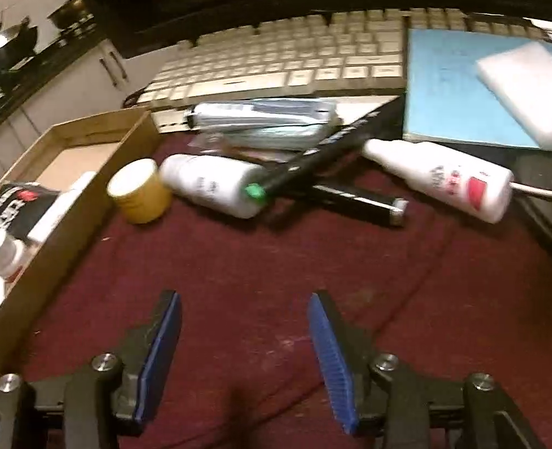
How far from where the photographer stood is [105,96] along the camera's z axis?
3.488 feet

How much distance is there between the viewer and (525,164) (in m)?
0.158

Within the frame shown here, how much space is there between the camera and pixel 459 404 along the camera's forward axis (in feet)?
0.221

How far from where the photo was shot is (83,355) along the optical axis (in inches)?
6.98

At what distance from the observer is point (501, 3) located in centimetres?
22.0

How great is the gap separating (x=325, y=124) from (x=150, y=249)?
5.77 inches

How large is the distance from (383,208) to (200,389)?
13.3 cm

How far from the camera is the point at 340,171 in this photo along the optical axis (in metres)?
0.222

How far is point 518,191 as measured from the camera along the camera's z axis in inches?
6.05

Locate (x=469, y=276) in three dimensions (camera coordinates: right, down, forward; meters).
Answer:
(0.097, 0.027, 0.148)

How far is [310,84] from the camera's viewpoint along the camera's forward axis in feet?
0.857

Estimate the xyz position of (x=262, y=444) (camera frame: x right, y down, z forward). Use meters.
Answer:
(-0.004, 0.096, 0.125)

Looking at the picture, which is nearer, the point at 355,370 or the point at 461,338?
the point at 355,370

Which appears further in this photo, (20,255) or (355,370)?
(20,255)

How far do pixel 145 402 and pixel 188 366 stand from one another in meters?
0.101

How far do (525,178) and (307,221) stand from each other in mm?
136

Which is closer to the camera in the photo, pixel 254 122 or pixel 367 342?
pixel 367 342

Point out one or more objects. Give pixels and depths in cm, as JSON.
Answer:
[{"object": "maroon cloth", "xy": [441, 304], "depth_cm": 14.5}, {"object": "keyboard", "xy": [293, 61], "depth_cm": 28.3}]
